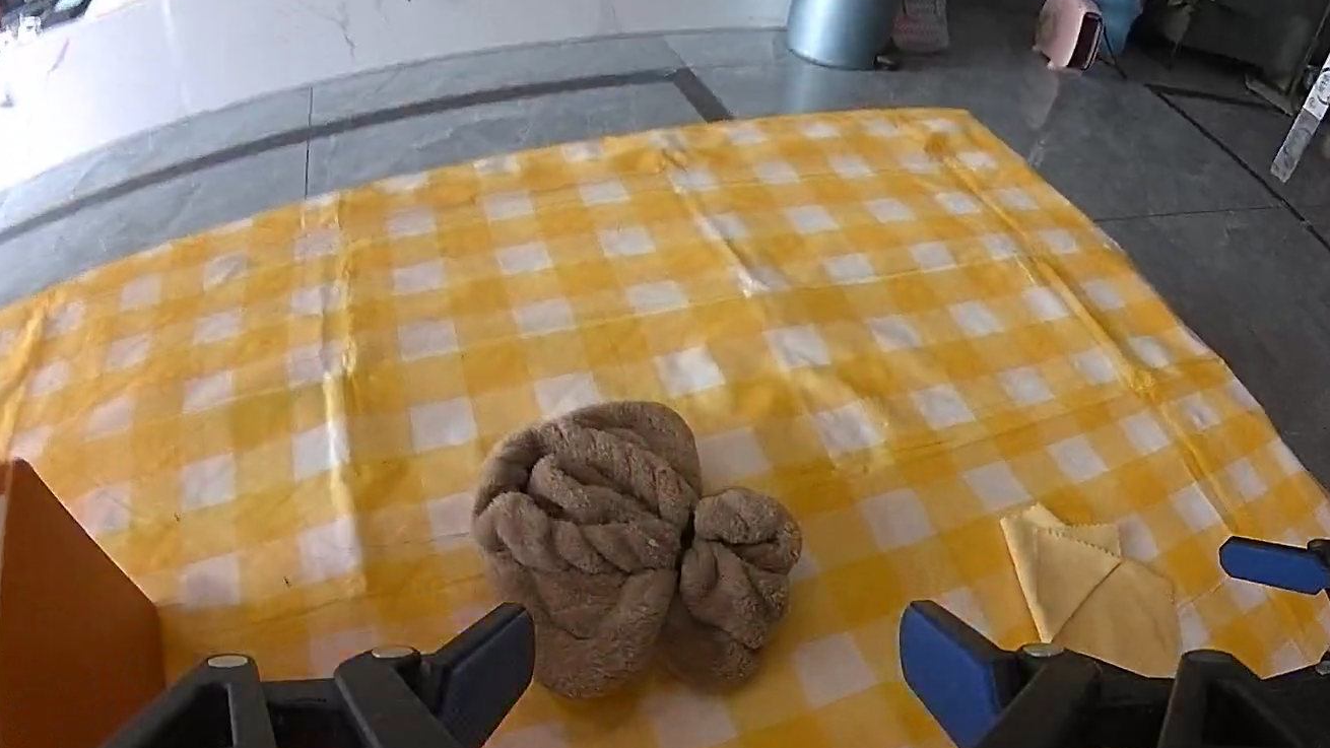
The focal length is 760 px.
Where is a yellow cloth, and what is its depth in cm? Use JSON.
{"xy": [1089, 580], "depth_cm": 33.5}
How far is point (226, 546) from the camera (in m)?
0.287
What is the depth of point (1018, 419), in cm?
39.4
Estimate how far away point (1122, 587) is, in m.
0.335
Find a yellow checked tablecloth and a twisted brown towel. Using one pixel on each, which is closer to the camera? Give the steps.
Yellow checked tablecloth: pixel (714, 285), depth ~ 42.3 cm
Twisted brown towel: pixel (633, 544), depth ~ 26.3 cm
Compare the depths: 26.3 < 42.3
Closer: twisted brown towel
